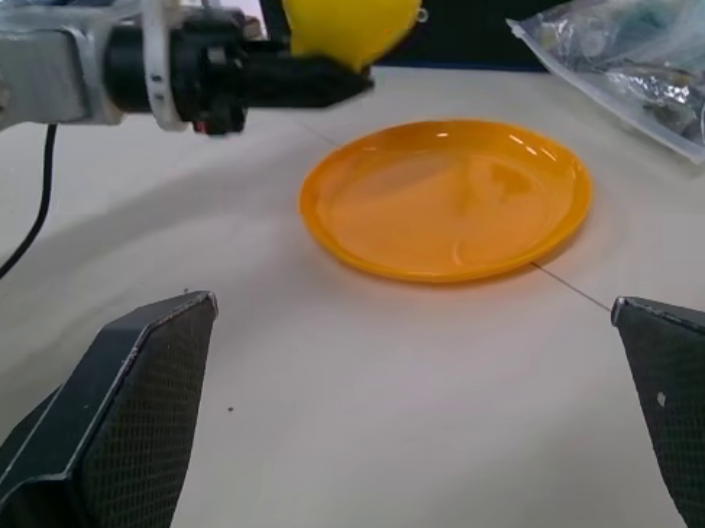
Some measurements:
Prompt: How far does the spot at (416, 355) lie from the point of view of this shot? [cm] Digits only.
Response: 30.1

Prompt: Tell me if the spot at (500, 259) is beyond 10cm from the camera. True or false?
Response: true

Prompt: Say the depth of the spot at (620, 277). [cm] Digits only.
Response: 32.7

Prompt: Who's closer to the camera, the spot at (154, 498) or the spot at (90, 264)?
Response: spot at (154, 498)

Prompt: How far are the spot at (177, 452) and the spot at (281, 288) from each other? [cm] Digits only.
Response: 28.0

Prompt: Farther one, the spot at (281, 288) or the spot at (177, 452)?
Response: spot at (281, 288)

